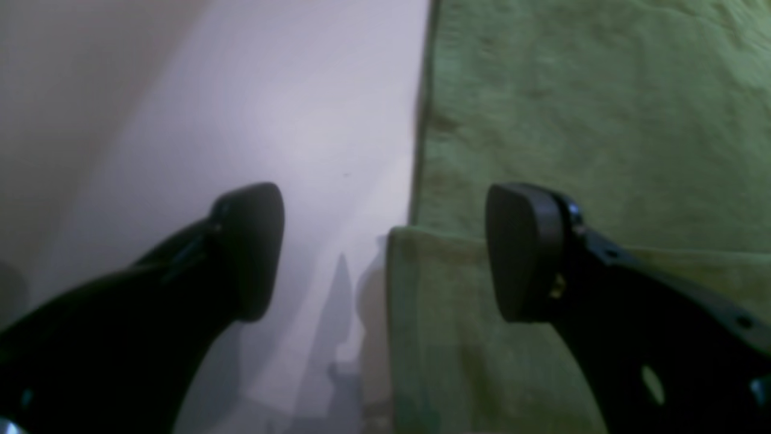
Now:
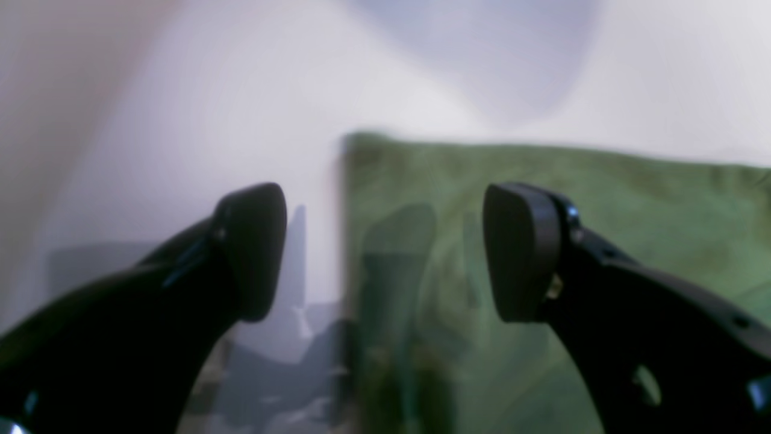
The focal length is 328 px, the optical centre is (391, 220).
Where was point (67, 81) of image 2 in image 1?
out of view
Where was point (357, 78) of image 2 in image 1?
out of view
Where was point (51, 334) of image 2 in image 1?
on the gripper
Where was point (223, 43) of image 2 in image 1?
out of view
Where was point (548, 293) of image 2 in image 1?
on the gripper
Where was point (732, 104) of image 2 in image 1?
out of view
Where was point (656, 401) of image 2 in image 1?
on the gripper
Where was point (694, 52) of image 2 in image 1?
out of view
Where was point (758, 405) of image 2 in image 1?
on the gripper
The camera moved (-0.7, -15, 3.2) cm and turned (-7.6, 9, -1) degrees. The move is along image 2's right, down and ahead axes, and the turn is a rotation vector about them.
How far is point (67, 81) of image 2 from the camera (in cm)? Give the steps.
Same point in image 1: out of view, so can't triangulate
Depth by eye ≈ 12.6 cm
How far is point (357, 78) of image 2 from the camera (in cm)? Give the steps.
Same point in image 1: out of view, so can't triangulate
Depth by eye ≈ 14.8 cm
